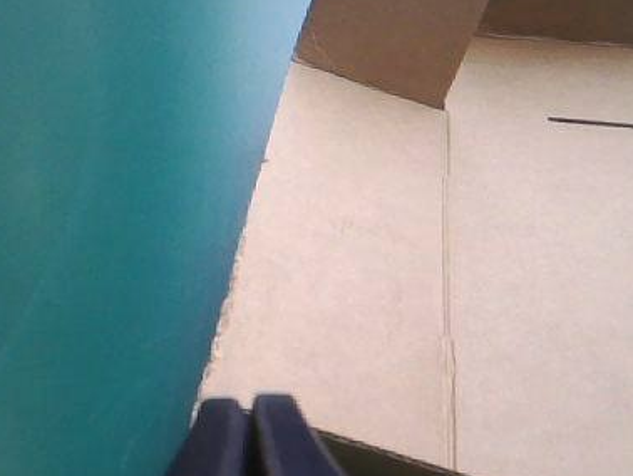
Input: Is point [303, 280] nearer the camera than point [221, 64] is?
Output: Yes.
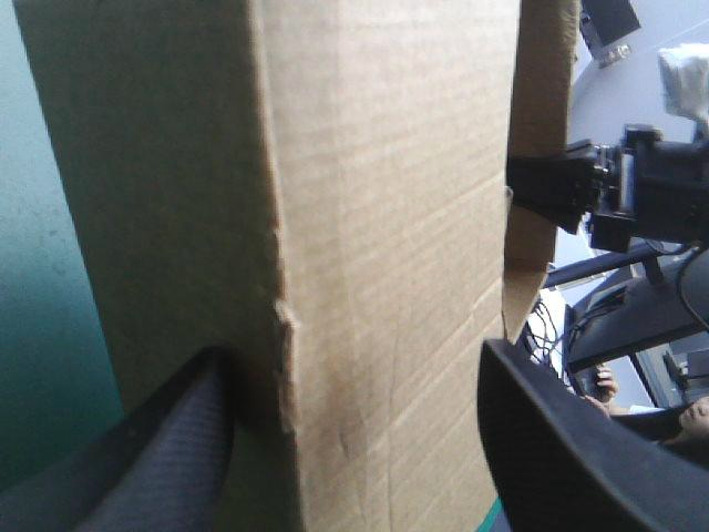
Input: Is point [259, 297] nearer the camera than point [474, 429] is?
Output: Yes.
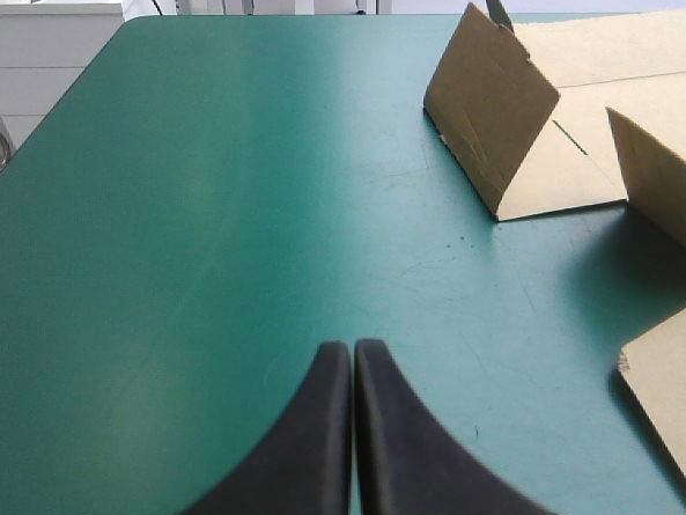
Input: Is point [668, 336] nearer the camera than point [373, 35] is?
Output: Yes.
